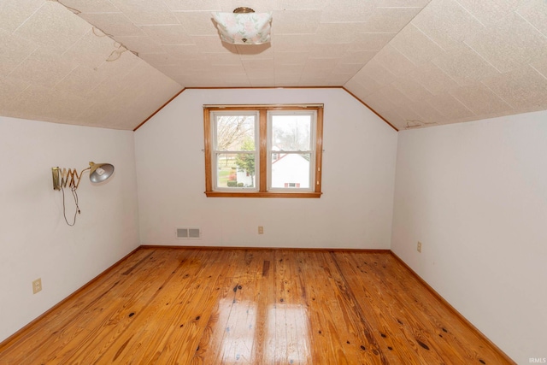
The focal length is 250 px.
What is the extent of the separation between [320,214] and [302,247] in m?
0.57

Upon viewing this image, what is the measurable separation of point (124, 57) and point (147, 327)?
7.72 ft

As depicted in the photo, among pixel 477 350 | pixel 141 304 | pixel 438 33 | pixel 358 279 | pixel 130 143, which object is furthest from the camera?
pixel 130 143

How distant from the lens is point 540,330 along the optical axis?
1.56 metres

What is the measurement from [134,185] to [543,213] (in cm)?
431

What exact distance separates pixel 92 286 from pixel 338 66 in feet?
11.8

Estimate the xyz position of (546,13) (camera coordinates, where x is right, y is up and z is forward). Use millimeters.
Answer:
(1242, 770, 1123)

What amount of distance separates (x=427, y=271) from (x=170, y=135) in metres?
3.74

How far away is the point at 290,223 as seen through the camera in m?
3.72

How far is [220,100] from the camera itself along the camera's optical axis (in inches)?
139

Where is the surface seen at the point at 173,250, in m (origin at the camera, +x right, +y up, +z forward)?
(-1.53, -1.04, 3.79)

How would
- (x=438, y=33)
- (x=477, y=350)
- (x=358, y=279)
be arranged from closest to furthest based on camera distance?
(x=438, y=33)
(x=477, y=350)
(x=358, y=279)

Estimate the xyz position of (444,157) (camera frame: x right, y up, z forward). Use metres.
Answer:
(1.74, 0.25, 2.51)

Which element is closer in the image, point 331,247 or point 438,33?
point 438,33

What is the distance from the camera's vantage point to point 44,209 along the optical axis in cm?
225

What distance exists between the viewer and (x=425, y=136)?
2.84 metres

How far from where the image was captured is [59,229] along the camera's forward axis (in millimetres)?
2404

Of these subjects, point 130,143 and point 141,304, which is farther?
point 130,143

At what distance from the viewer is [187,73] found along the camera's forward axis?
2.82 m

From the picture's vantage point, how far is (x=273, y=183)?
3.74 meters

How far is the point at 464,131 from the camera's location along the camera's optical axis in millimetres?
2234

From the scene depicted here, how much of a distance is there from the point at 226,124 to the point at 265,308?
99.3 inches
